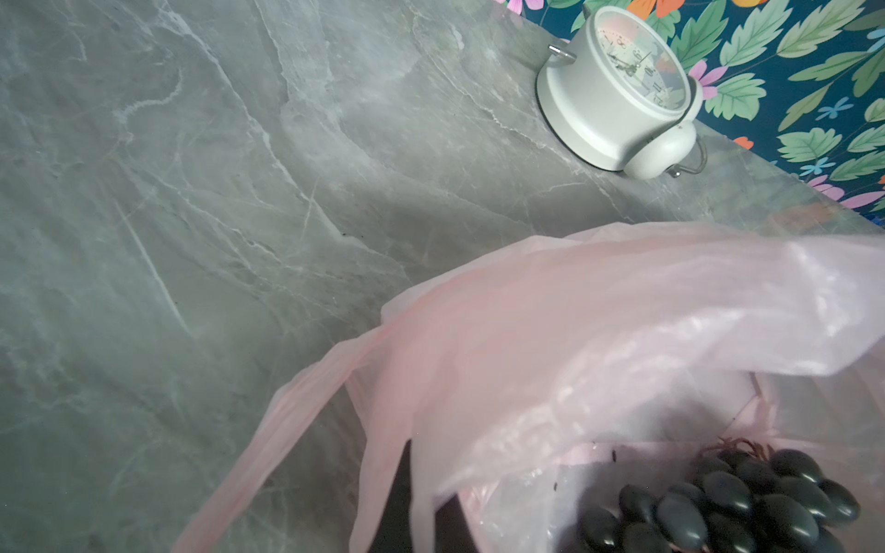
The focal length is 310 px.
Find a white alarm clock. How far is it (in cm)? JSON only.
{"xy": [619, 97], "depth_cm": 22.3}
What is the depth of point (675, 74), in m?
0.258
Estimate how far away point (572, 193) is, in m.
0.245
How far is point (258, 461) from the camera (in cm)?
12.3
